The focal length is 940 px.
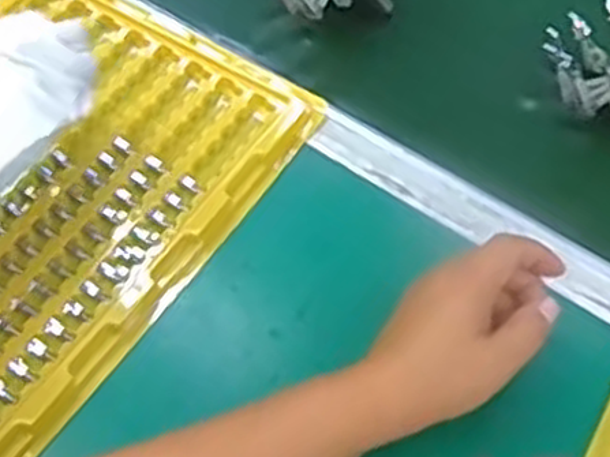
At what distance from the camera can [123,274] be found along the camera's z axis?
0.572 m

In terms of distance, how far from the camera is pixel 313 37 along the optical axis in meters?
0.716

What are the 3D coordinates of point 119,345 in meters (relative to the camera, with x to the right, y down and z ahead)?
(-0.111, 0.070, 0.550)

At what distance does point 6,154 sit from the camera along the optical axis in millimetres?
487

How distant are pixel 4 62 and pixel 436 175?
29.6cm

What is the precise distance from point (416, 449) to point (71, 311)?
0.213 meters

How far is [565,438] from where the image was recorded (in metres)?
0.557

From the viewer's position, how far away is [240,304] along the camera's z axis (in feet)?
1.905

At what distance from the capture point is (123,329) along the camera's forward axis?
553 millimetres

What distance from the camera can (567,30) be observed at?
2.295 ft

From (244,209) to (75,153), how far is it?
0.417ft

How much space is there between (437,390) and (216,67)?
291 mm

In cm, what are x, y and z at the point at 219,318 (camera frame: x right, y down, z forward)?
(-5.3, 5.5, 57.4)

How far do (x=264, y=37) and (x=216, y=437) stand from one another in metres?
0.377

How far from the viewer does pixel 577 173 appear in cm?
70.4

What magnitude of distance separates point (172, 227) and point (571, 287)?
0.799 feet

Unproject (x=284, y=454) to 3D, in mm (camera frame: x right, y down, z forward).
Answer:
(-11, 114, 479)

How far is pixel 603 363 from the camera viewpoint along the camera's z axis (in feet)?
1.923
